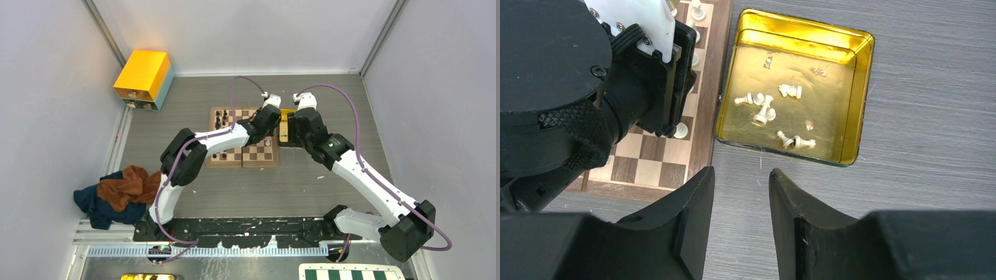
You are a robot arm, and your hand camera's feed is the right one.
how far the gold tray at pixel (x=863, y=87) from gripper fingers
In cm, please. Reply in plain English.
Measured at the fingertips, my distance to the gold tray at pixel (x=863, y=87) is 23.7 centimeters.
